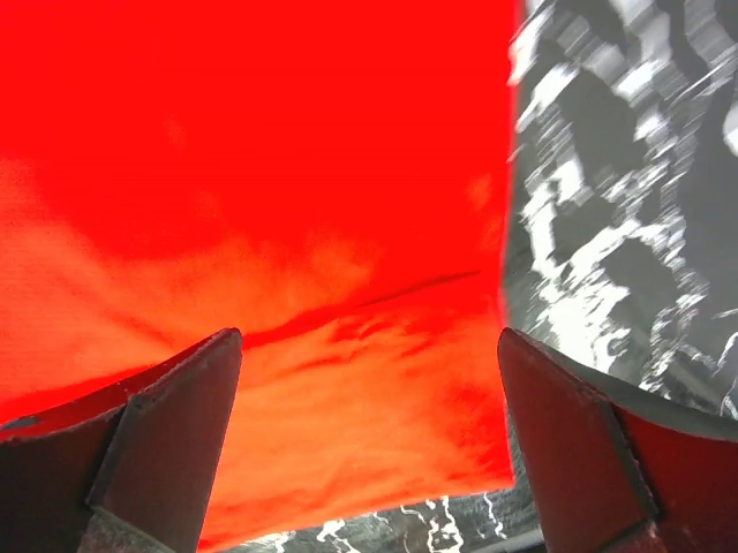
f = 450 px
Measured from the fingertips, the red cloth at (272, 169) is 7.3 centimetres away.
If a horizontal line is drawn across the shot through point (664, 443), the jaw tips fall above it.
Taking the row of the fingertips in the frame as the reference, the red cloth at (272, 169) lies above it.
